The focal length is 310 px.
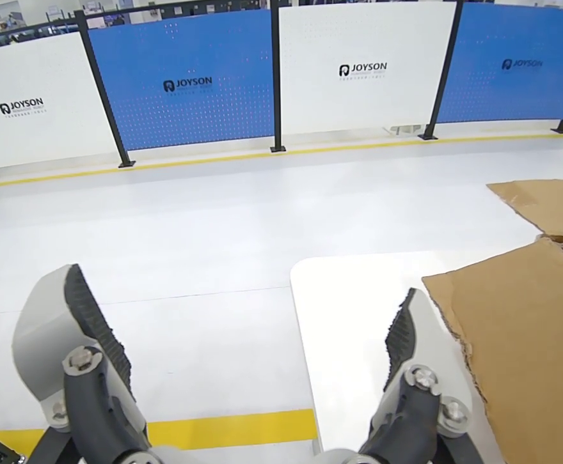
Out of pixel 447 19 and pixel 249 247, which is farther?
pixel 447 19

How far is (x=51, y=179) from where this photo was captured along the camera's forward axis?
7.948 feet

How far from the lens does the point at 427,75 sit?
273.4cm

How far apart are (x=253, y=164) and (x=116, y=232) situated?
1235mm

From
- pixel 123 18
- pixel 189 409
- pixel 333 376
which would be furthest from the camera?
pixel 123 18

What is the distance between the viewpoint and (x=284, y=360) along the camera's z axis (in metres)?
1.10

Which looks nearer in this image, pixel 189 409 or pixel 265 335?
pixel 189 409

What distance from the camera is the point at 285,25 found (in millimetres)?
2403

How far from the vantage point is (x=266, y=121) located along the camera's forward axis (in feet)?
8.87

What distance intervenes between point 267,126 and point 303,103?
346mm

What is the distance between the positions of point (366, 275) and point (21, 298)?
1633 mm

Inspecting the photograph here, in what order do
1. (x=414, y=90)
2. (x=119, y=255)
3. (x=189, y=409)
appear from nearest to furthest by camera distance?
(x=189, y=409)
(x=119, y=255)
(x=414, y=90)

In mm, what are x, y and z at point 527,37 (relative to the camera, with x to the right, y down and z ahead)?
(1972, -1563, 2690)

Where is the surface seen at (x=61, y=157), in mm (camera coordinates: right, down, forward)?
(-1911, -669, 2532)

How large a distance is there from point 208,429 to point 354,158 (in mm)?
2302

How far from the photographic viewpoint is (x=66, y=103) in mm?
2357

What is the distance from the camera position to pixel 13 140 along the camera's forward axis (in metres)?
2.39

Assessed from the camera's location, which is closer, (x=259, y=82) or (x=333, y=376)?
(x=333, y=376)

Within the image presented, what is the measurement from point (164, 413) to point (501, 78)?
11.484 feet

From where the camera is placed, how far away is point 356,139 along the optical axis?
2.96m

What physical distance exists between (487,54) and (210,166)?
7.910 feet

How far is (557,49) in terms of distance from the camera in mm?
2766

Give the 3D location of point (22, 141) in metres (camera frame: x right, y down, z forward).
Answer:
(-2.188, -0.794, 2.410)
